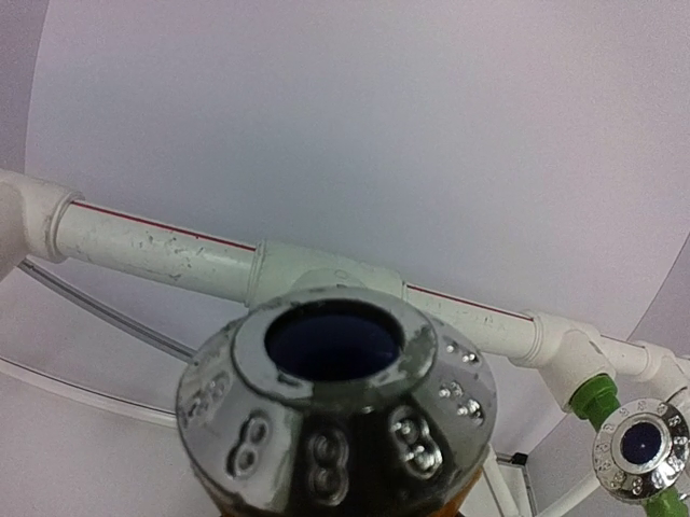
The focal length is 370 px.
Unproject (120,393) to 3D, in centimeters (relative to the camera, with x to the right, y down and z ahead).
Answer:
(-32.4, 20.1, 46.6)

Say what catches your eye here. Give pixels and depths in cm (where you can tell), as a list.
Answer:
- top rail (162, 252): 13.7 cm
- orange faucet (333, 399)
- green faucet (636, 442): 8.9 cm

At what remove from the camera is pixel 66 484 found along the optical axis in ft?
1.013

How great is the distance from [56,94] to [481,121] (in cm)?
69.4

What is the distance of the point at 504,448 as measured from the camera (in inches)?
24.98

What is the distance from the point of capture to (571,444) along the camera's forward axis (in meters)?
0.523

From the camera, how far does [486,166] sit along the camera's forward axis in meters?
0.447

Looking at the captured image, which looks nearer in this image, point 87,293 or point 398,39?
point 398,39

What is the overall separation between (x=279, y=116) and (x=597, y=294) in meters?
0.545

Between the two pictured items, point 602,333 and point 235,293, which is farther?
point 602,333

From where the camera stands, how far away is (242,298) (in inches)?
5.86

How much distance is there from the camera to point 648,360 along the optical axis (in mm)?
215

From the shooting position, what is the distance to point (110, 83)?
1.534ft

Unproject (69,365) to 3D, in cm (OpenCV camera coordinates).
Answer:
(-42.1, 16.7, 46.4)

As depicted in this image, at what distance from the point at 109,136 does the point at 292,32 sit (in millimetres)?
335

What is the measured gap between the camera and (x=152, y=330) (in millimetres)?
624

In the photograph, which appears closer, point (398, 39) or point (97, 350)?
point (398, 39)

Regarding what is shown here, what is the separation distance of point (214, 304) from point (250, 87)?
341mm
